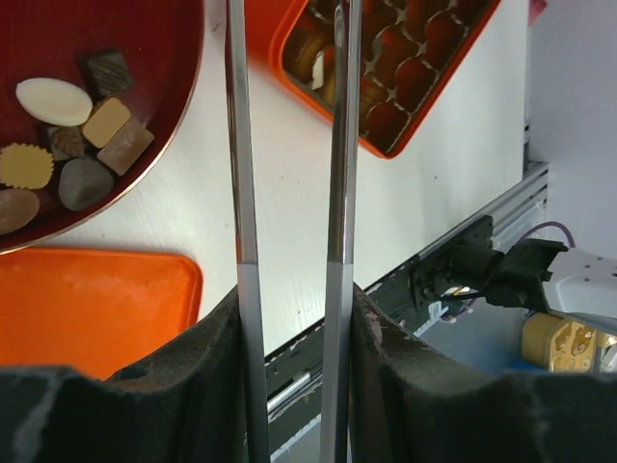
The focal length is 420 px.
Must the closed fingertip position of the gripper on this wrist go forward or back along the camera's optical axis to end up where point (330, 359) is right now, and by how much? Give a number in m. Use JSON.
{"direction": "back", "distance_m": 0.042}

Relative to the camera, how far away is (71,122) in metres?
0.251

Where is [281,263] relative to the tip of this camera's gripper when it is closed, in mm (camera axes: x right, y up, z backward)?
(-23, -13, -266)

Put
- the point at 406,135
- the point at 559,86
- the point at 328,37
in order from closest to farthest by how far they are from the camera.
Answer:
the point at 328,37, the point at 406,135, the point at 559,86

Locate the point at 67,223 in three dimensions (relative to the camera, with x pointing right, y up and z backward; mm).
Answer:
(-154, 5, -262)

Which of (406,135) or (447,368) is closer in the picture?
(447,368)

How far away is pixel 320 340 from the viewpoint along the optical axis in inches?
18.88

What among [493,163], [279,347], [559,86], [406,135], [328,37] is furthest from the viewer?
[559,86]

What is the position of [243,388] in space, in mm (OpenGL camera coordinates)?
(-18, -42, -112)

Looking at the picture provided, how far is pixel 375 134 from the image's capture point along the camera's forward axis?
378 mm

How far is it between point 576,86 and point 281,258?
1.962 ft

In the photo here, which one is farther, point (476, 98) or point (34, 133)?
point (476, 98)

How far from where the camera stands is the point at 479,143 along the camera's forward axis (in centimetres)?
59.9

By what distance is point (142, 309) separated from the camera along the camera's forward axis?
32.9 centimetres

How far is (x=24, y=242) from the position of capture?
247 millimetres

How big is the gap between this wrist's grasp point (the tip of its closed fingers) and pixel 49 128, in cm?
20.1

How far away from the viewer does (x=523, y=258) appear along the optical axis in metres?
0.519

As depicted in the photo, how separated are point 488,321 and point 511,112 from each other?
362 mm

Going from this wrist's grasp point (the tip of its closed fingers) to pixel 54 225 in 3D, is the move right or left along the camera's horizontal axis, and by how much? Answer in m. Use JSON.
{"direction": "left", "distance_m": 0.156}

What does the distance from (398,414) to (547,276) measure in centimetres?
49.4

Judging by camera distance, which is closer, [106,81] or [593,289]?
[106,81]

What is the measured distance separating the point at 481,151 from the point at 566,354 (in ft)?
1.767

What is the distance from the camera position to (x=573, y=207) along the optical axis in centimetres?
77.3

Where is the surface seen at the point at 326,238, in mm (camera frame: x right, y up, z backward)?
(19, -8, -447)

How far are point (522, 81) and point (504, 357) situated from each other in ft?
1.739

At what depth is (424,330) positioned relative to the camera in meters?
0.617

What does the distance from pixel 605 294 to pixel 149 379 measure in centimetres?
50.5
